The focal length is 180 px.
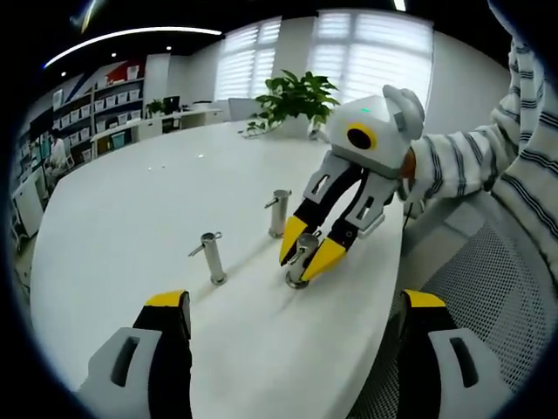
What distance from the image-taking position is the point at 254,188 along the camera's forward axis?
36.9cm

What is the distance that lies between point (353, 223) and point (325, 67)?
2781 mm

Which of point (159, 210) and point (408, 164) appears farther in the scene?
point (159, 210)

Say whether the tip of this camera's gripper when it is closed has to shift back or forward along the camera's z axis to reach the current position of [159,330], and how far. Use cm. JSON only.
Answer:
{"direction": "back", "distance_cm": 6.1}

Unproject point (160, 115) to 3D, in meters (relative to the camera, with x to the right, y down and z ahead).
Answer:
(-2.287, -1.710, 2.284)

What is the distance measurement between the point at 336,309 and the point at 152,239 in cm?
26.0

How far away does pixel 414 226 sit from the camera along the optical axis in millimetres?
308

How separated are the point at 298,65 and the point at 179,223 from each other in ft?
9.703

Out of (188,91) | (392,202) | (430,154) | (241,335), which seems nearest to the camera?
(241,335)

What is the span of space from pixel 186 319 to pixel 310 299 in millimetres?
135

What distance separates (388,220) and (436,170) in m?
0.173

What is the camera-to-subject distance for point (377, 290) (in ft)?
0.652

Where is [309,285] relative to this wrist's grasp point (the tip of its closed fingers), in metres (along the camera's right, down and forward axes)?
(0.016, 0.023, 0.082)

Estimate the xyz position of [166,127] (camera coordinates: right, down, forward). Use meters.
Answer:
(-2.498, -1.715, 2.783)

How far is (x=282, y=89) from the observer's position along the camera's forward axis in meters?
0.787

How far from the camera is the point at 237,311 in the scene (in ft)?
0.522

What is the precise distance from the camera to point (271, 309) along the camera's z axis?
167 mm

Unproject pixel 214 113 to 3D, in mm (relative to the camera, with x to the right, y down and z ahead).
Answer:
(-1316, -1718, 2627)

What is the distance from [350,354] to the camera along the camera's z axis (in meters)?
0.131

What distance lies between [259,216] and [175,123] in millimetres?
4040

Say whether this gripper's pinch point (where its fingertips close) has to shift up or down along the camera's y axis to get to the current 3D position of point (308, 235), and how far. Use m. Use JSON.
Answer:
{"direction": "up", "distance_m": 0.039}

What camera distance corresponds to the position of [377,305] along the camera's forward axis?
18.1 cm

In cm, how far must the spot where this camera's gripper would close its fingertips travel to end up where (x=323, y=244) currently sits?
6.1

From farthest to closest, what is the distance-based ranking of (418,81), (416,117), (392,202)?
(418,81)
(392,202)
(416,117)

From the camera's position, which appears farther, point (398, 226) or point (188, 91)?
point (188, 91)

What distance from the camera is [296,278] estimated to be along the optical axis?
0.187m
